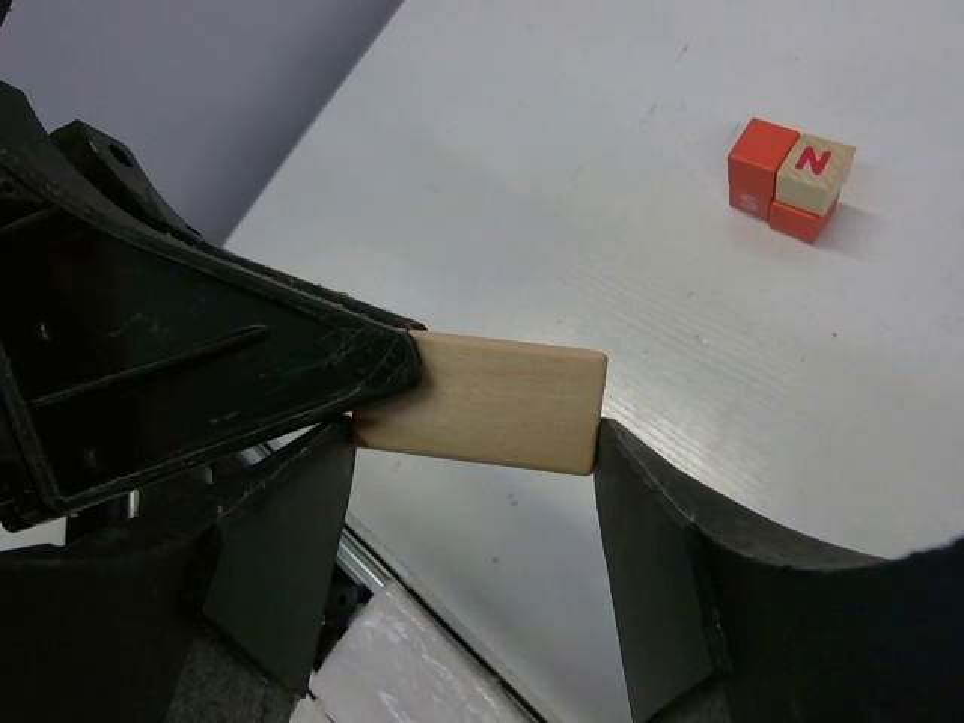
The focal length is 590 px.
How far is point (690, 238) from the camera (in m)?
0.402
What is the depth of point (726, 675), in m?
0.065
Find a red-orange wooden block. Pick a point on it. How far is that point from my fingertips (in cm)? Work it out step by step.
Where the fingertips would meet: pixel (472, 433), depth ~ 14.9 cm
Red-orange wooden block: pixel (761, 149), depth ~ 34.1 cm
Forward = object depth - fingertip depth = 34.1 - 14.9 = 19.2 cm
Right of the fingertips ~ 16.0 cm
Down from the fingertips ~ -14.0 cm
Distance = sqrt(forward**2 + right**2 + down**2) = sqrt(19.2**2 + 16.0**2 + (-14.0)**2) = 28.6 cm
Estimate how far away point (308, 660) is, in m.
0.114
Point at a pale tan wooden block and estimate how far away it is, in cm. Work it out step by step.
Position in the image: (493, 402)
Edge pixels: (472, 462), (486, 339)
Size in the image = sqrt((486 - 472)**2 + (462 - 339)**2) = 124 px
Real size ~ 2.9 cm
Distance from the camera = focal length * real size / size in the image = 590 * 2.9 / 124 = 13.8 cm
